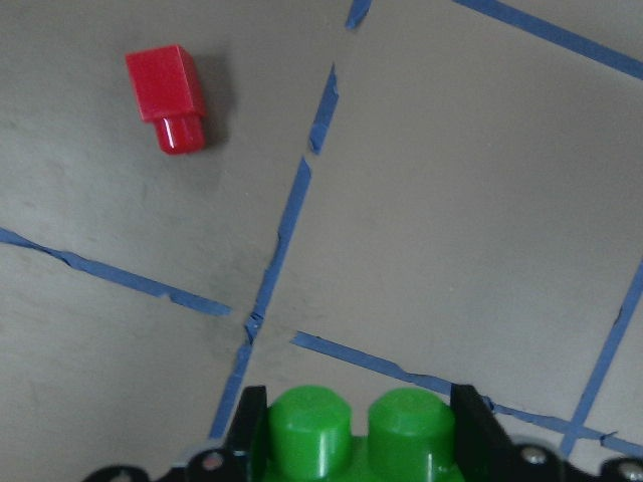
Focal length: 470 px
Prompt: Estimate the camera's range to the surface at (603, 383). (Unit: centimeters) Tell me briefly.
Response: The scene depth at the surface at (603, 383) is 32.5 centimetres.

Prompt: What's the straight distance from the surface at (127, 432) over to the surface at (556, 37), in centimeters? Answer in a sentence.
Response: The straight-line distance between the surface at (127, 432) and the surface at (556, 37) is 38.4 centimetres.

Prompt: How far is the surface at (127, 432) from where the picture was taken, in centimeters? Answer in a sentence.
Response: In this image, the depth of the surface at (127, 432) is roughly 32.6 centimetres.

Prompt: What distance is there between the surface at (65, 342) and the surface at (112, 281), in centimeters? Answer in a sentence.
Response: Measured point to point, the surface at (65, 342) and the surface at (112, 281) are 5.5 centimetres apart.

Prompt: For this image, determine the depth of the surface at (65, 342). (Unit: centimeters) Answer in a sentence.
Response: The camera sees the surface at (65, 342) at a depth of 31.4 centimetres.

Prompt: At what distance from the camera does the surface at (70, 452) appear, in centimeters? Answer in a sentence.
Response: The surface at (70, 452) has a depth from the camera of 32.8 centimetres.

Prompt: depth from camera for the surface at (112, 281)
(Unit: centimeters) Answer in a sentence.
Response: The distance from the camera to the surface at (112, 281) is 30.8 centimetres.

